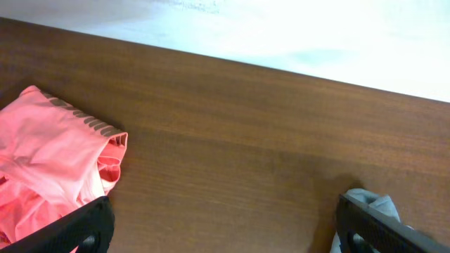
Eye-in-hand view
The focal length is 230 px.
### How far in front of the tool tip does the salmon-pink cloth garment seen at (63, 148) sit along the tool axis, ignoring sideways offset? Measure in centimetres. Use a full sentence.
The forward distance from the fingertips along the gripper's pointing direction to the salmon-pink cloth garment seen at (63, 148) is 18.5 cm.

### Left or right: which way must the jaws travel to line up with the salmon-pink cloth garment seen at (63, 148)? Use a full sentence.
To center on the salmon-pink cloth garment seen at (63, 148), the arm must translate left.

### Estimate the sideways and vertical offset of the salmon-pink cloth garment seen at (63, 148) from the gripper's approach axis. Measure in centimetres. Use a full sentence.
The sideways and vertical offset from the gripper's axis to the salmon-pink cloth garment seen at (63, 148) is 21.4 cm left and 8.5 cm down.

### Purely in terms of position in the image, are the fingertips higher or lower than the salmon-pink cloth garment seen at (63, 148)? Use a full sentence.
The fingertips are lower in the image.

